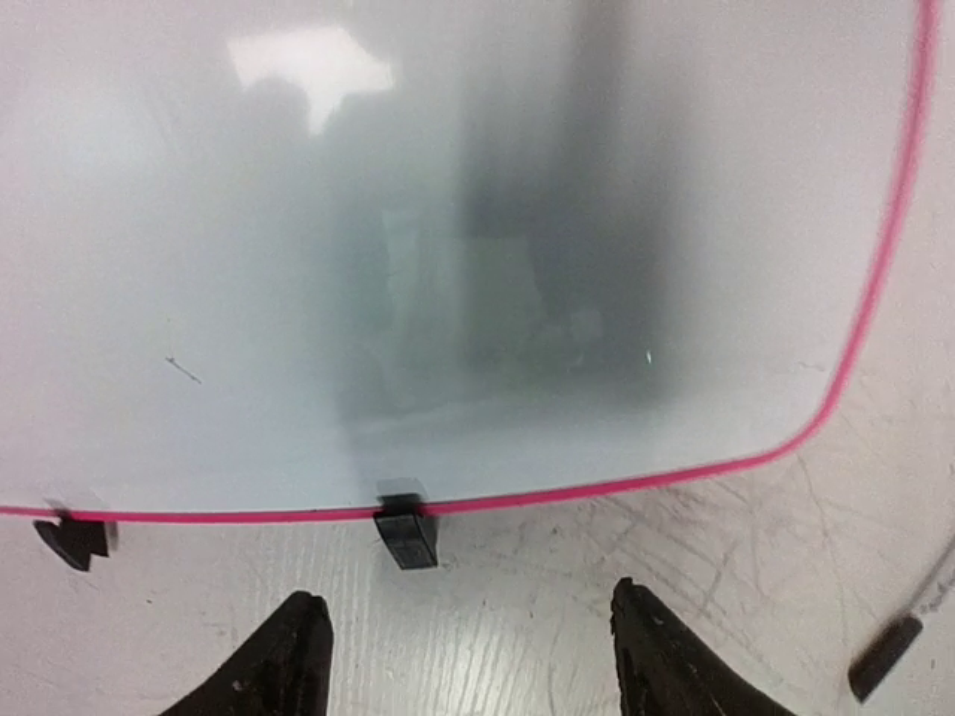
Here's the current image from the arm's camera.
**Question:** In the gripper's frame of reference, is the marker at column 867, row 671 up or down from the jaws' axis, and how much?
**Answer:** down 9.5 centimeters

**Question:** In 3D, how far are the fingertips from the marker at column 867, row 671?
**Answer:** 19.2 centimeters

